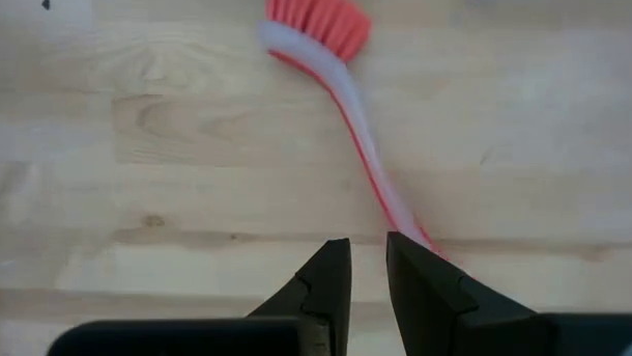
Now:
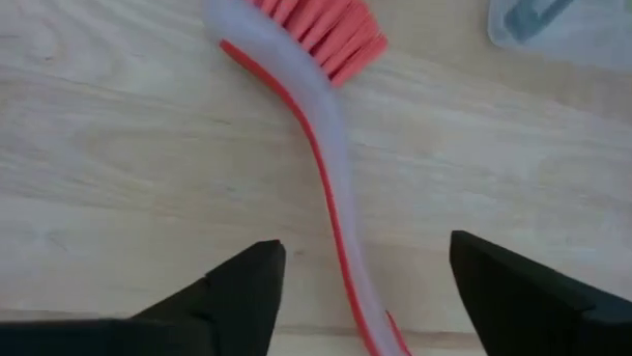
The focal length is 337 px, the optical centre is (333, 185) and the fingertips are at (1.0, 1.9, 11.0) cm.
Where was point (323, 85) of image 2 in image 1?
[334, 63]
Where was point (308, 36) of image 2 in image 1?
[318, 33]
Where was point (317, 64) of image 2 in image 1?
[328, 50]
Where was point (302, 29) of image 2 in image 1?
[312, 29]
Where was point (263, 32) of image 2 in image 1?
[291, 38]
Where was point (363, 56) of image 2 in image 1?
[356, 36]
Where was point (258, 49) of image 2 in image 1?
[291, 50]
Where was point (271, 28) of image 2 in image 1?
[296, 34]
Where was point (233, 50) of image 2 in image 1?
[277, 54]
